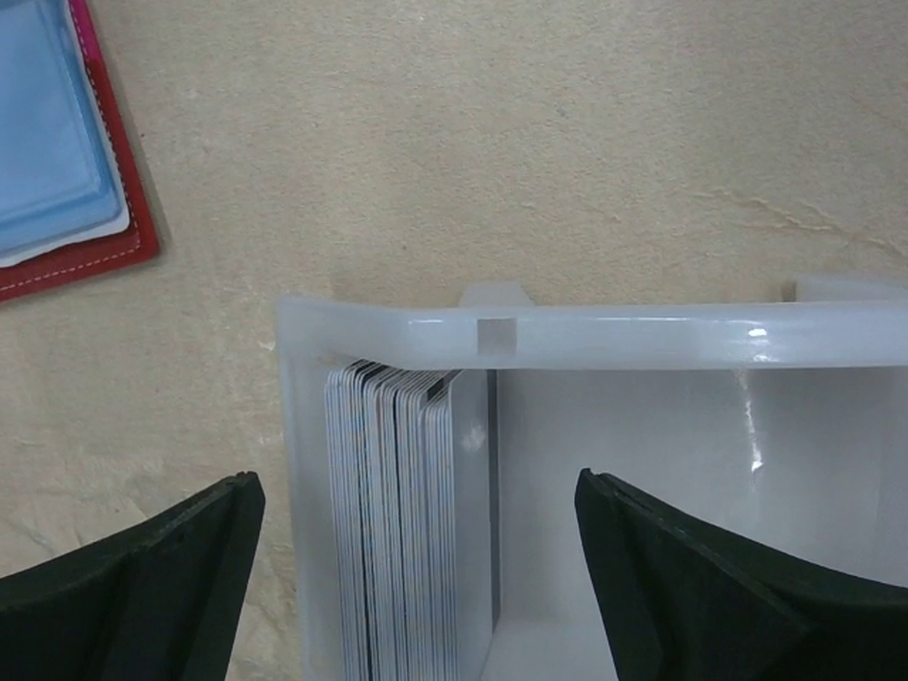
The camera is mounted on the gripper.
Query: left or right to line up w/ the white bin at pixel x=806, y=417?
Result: right
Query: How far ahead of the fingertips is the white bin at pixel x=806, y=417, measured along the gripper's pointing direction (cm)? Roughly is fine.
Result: 3 centimeters
